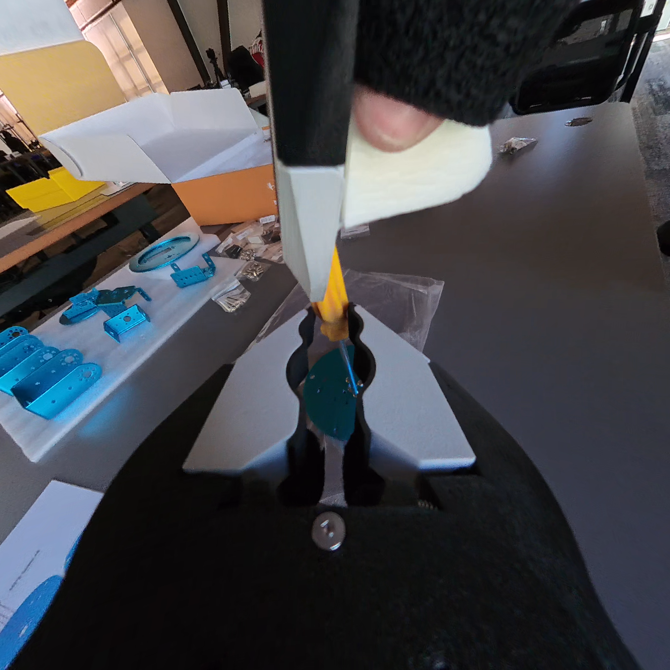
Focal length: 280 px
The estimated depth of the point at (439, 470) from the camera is 6.4 centimetres.
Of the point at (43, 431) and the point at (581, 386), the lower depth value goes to the point at (581, 386).
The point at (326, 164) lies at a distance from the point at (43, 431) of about 37.8 centimetres.
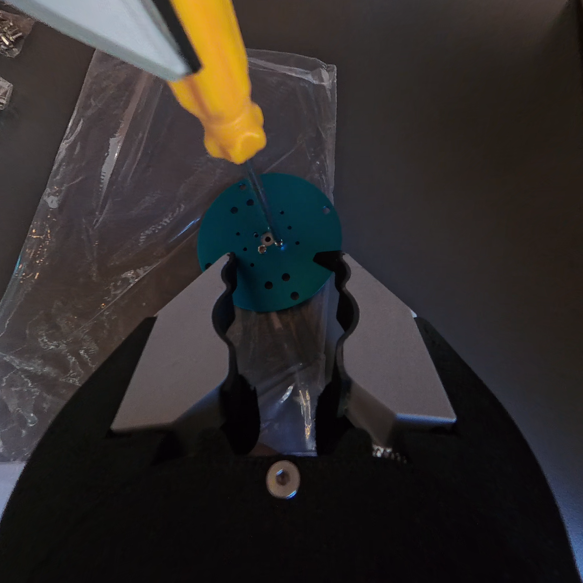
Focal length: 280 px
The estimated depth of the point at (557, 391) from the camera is 14.1 centimetres.
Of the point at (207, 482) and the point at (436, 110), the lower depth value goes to the point at (207, 482).
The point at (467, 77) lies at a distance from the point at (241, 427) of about 26.1 centimetres.
